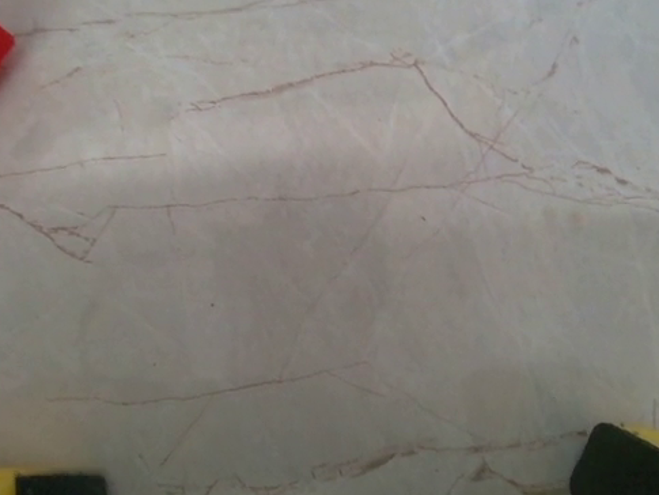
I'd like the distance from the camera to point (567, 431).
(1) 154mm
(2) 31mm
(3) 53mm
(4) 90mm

(4) 90mm

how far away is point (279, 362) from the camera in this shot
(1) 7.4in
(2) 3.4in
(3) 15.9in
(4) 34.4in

(2) 3.4in

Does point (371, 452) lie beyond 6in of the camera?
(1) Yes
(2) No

(2) No

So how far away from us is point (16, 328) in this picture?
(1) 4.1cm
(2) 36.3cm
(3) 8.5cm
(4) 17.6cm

(3) 8.5cm

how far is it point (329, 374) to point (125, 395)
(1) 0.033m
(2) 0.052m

(1) 0.033m

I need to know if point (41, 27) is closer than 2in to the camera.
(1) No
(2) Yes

(1) No

